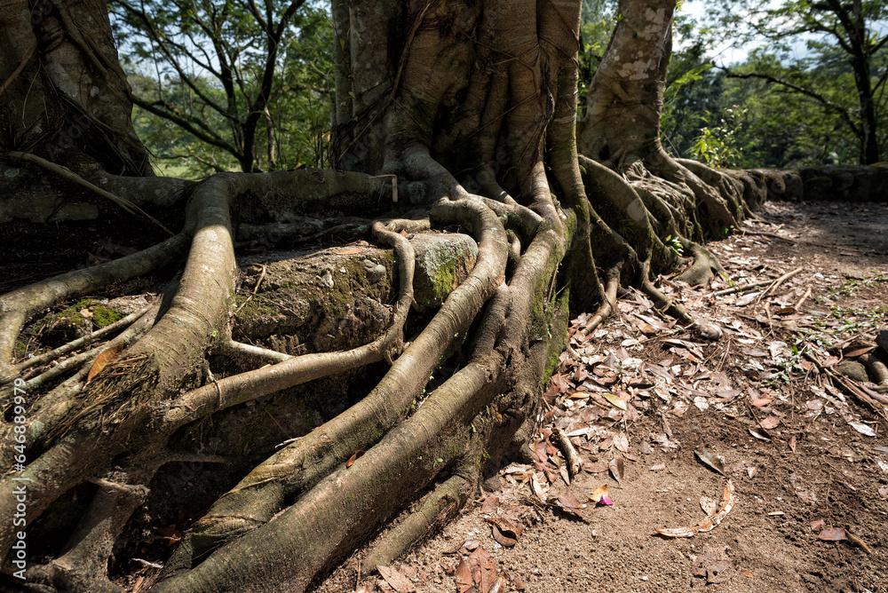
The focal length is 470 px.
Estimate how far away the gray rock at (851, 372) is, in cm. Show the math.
Edge pixels: (838, 363), (869, 379)
Actual size ≈ 26.5 cm
Apparent size = √((869 - 838)² + (379 - 363)²) = 35 px
Distance = focal length × actual size / apparent size = 470 × 26.5 / 35 = 355.9 cm
